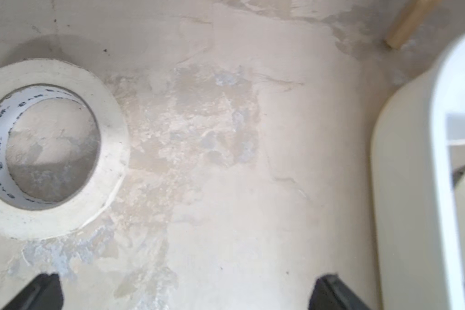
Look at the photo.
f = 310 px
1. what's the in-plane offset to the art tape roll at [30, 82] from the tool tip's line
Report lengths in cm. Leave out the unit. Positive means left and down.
11.0, -1.1
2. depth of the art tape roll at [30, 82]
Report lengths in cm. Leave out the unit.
21.3
